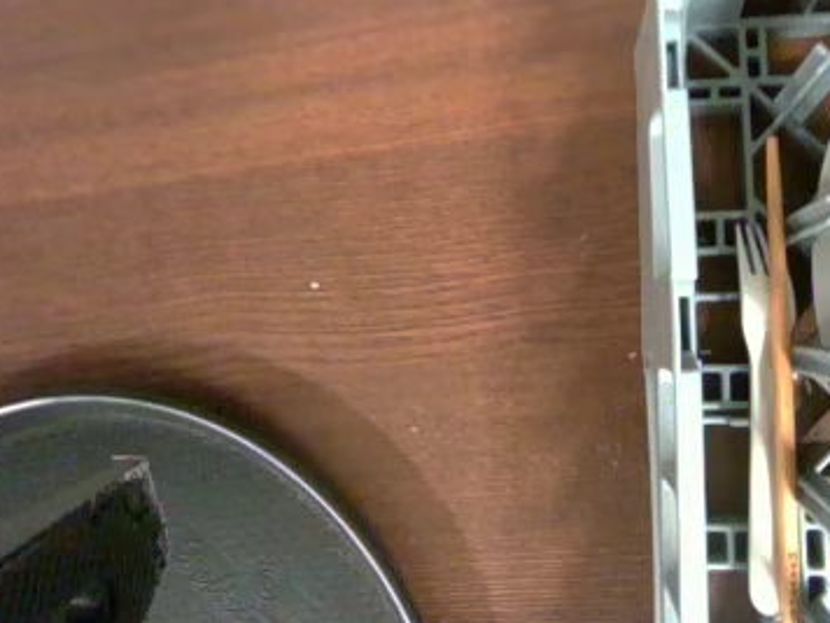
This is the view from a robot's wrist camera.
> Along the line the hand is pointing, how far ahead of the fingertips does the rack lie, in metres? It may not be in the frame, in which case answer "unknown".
roughly 0.175 meters
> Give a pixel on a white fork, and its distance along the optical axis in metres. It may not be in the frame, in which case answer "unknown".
<754, 421>, 0.319 meters
